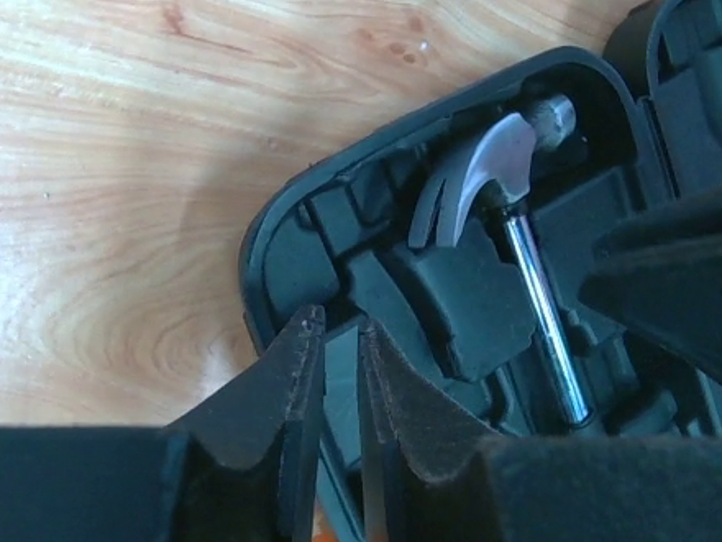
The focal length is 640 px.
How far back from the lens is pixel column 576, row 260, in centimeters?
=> I'd say 21 cm.
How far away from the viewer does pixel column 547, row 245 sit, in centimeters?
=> It's about 21 cm away.
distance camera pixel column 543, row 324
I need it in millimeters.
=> Somewhere near 210 mm.
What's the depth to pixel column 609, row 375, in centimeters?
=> Roughly 24 cm from the viewpoint.
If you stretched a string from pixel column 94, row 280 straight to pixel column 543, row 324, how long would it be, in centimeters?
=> Around 14 cm, point to point.
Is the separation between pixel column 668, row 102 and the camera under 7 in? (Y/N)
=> N
